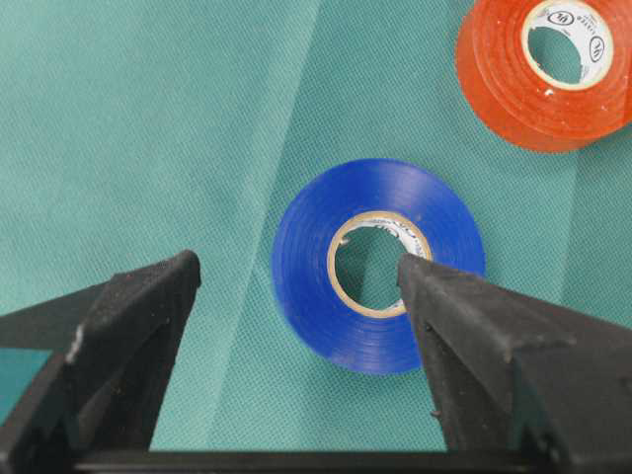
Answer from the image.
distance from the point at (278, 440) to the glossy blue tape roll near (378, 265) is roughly 3 inches
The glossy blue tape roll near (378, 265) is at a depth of 9 inches.
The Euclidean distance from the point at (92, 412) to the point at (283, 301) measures 4 inches.
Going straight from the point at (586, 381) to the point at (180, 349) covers 7 inches.
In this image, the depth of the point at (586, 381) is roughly 3 inches.
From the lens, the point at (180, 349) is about 9 inches away.
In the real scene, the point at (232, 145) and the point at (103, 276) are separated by 3 inches, point to point.
